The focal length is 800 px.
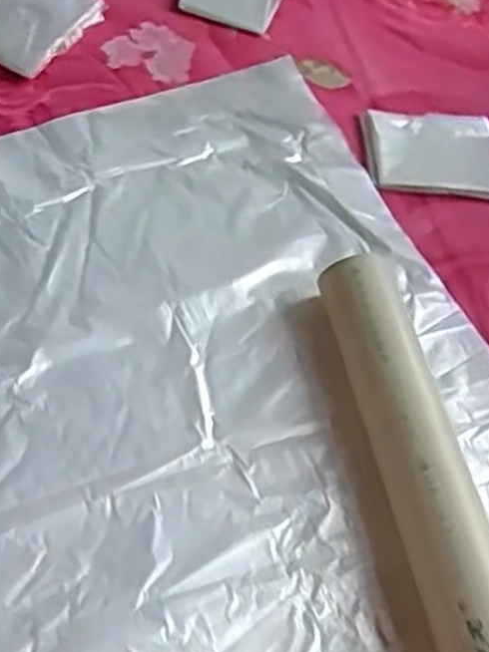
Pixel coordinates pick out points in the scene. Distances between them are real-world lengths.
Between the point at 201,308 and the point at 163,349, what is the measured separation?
3.4cm

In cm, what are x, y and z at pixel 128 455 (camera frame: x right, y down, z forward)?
(-5.8, 6.2, 39.7)

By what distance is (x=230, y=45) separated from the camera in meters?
0.54

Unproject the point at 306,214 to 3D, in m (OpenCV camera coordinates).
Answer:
(0.036, -0.068, 0.480)

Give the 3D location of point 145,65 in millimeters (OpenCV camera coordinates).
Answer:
(-67, -178, 521)

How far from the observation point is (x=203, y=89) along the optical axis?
0.51 meters

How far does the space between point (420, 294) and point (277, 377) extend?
9.9 cm

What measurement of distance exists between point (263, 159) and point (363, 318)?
0.14 m

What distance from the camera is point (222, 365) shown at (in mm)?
429

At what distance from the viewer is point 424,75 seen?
552 mm

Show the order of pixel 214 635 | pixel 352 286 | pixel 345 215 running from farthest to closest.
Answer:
pixel 345 215 → pixel 352 286 → pixel 214 635

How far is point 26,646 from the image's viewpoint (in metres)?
0.34

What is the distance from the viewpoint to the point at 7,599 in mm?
352

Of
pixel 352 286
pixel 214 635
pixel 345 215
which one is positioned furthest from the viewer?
pixel 345 215

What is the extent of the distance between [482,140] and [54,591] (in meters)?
0.38

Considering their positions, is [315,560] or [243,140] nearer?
[315,560]

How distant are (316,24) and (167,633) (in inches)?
16.23

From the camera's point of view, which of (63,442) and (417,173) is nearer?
(63,442)

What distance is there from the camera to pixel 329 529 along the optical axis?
39.5 cm

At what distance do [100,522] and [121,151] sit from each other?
22.1 cm

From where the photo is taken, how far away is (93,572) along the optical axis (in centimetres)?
36.6

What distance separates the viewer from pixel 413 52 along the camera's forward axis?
564 millimetres

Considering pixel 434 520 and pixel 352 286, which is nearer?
pixel 434 520
